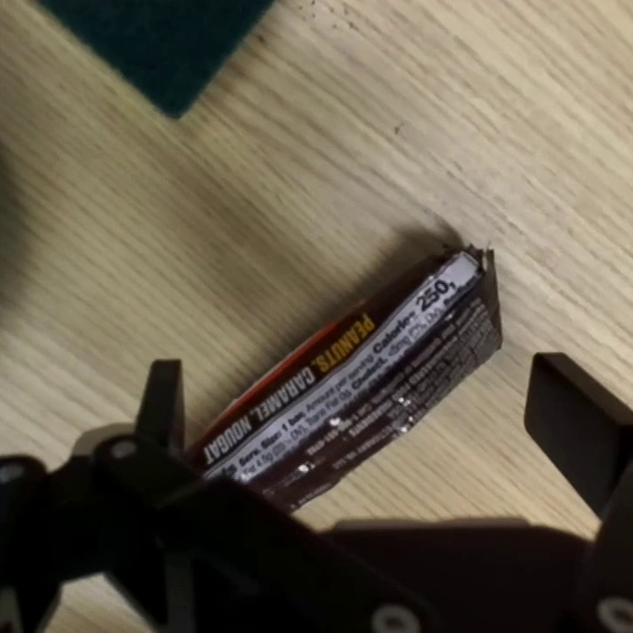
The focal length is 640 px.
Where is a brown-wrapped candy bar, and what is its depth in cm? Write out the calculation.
Position in the image: (364, 379)
Edge pixels: (321, 330), (398, 436)
Size in pixels = sqrt((398 - 321)**2 + (436 - 330)**2) = 131 px
Physical size ~ 3.5 cm
Depth = focal length * physical size / size in pixels = 640 * 3.5 / 131 = 17.1 cm
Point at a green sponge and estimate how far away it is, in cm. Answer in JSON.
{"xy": [164, 40], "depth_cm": 14.8}
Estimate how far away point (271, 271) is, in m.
0.183
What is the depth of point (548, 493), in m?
0.204
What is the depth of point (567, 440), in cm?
14.0
